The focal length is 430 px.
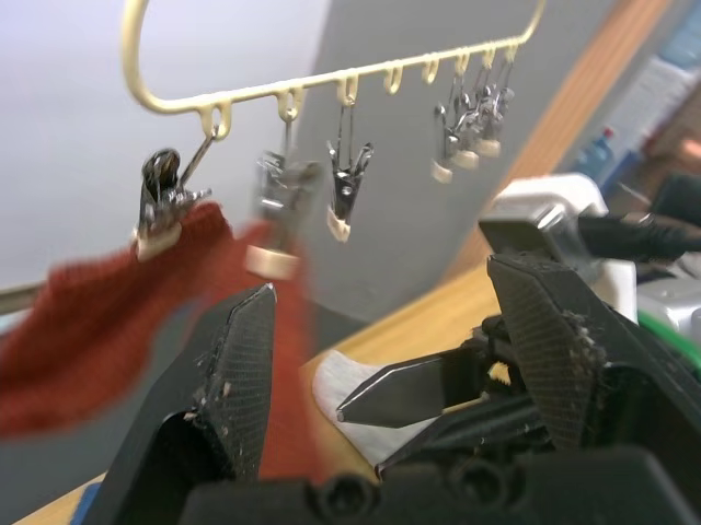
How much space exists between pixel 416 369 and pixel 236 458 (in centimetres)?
11.8

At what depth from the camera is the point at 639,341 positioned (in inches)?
2.56

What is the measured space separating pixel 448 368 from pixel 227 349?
124 mm

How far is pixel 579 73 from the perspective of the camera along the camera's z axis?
21.27 inches

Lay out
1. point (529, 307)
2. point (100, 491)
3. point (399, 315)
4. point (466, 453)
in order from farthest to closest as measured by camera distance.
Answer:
point (399, 315) → point (466, 453) → point (529, 307) → point (100, 491)

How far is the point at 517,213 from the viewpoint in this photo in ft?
0.476

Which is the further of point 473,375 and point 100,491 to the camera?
point 473,375

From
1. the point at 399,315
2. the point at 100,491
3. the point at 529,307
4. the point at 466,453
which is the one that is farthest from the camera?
the point at 399,315

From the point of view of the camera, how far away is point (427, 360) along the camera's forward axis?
18.0 cm

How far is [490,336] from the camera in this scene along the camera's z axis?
179mm

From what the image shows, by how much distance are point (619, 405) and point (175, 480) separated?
0.066m

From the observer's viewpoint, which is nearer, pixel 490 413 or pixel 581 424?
pixel 581 424

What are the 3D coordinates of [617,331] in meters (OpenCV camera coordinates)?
(0.042, 0.011, 0.067)

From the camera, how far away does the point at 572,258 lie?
14.1cm

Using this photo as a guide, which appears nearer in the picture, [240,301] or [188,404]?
[188,404]

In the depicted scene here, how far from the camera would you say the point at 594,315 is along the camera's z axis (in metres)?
0.071

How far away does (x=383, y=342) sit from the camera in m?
0.436

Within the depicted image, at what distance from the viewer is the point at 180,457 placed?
63 millimetres

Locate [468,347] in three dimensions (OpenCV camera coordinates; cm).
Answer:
(5.0, 3.5, 18.2)

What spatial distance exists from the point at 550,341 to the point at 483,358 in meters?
0.106

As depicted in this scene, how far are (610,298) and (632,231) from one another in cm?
3.1

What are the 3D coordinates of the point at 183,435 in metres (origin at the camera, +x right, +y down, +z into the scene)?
(-0.024, 0.025, 0.063)
